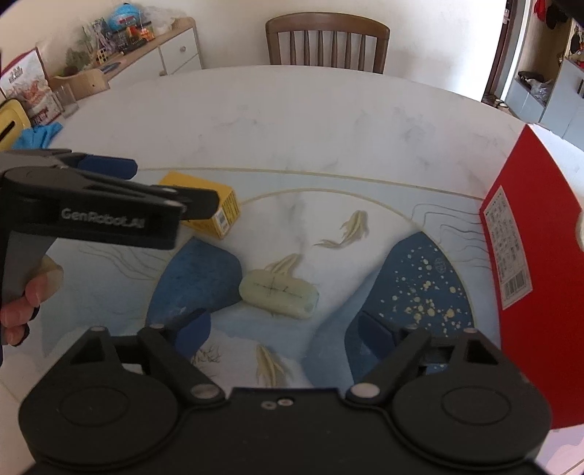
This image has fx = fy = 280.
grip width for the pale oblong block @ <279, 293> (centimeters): 2.6
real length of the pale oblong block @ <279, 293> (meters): 0.052
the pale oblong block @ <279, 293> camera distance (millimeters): 178
